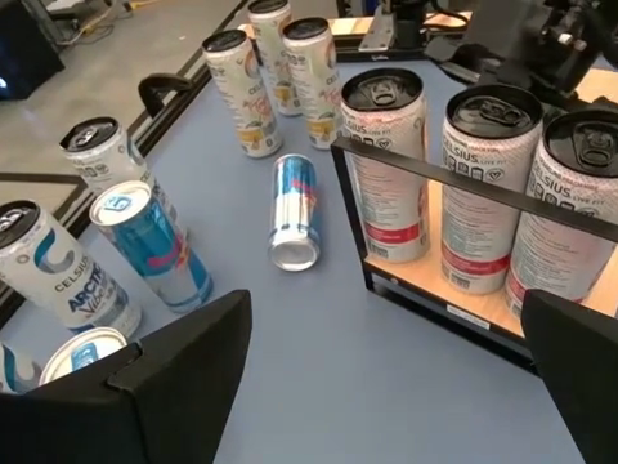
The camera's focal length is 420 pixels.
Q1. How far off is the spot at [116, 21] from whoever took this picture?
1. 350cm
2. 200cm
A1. 1. 350cm

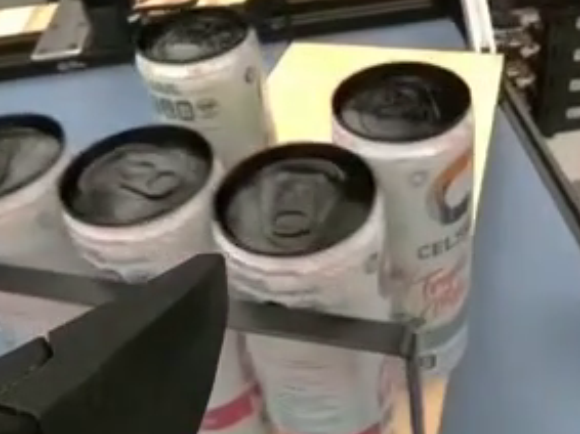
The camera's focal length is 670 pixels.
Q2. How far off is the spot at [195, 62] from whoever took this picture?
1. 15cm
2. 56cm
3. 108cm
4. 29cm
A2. 4. 29cm

